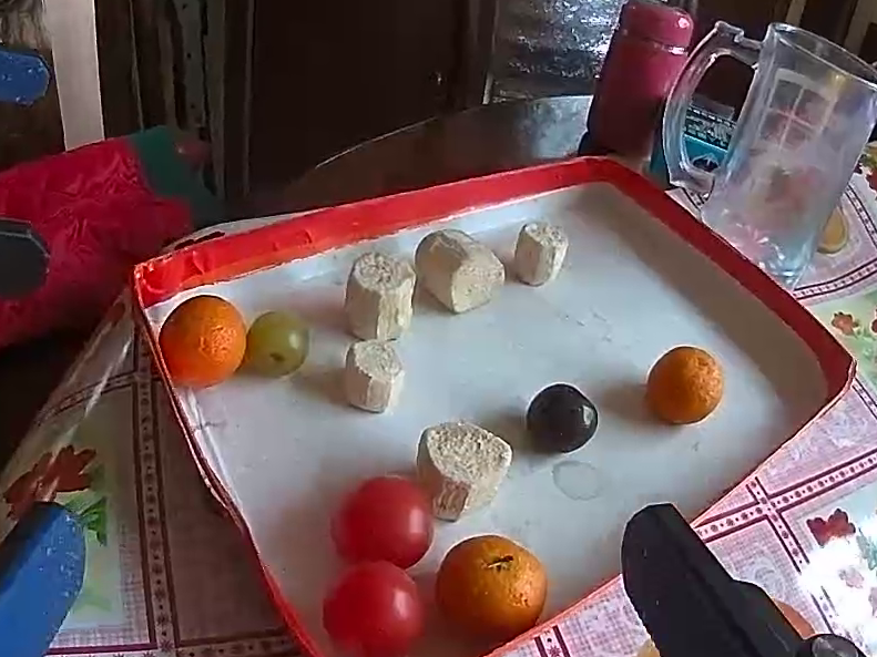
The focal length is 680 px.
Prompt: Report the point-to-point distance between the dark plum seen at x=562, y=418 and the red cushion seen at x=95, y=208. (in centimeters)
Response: The Euclidean distance from the dark plum to the red cushion measures 58.1cm.

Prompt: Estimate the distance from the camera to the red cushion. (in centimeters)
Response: Relative to the camera, the red cushion sits at a depth of 68.8cm.

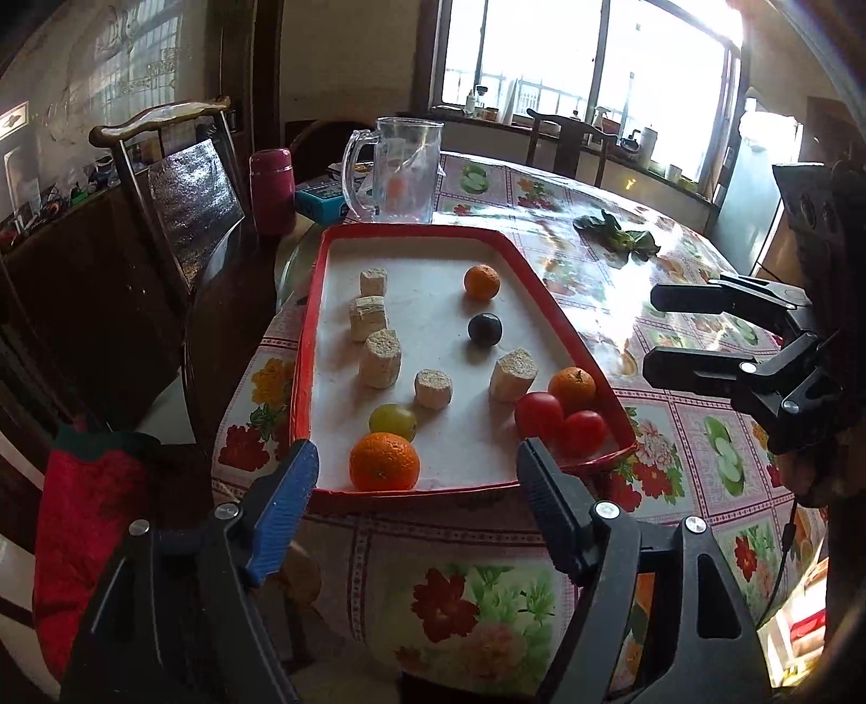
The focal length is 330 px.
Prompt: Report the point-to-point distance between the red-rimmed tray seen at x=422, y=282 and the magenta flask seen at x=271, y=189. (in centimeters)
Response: The Euclidean distance from the red-rimmed tray to the magenta flask measures 29.0cm.

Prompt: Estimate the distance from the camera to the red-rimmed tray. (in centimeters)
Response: Relative to the camera, the red-rimmed tray sits at a depth of 32.5cm.

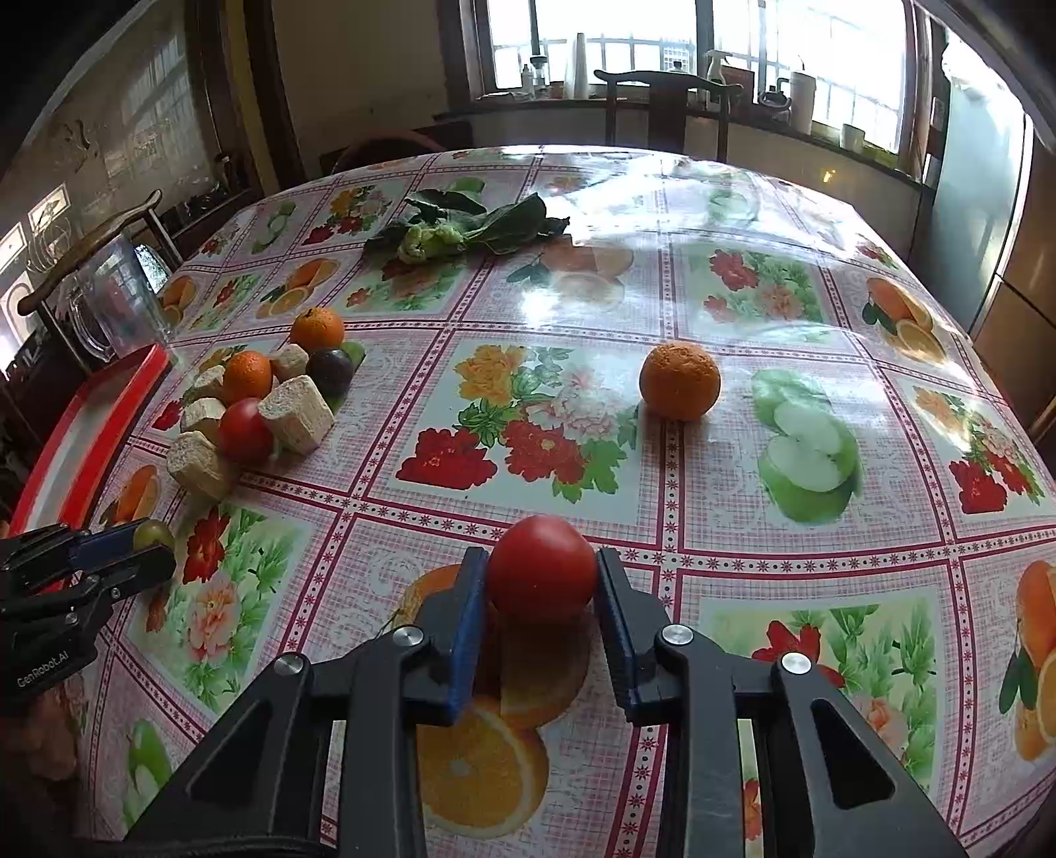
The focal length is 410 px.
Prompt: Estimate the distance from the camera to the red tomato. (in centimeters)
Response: Relative to the camera, the red tomato sits at a depth of 10.3cm.

